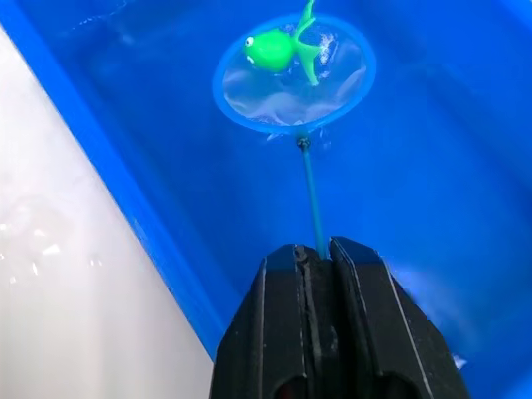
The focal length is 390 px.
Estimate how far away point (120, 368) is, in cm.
18.3
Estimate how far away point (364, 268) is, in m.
0.071
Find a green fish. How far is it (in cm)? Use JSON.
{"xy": [271, 50], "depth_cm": 16.4}
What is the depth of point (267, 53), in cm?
16.4
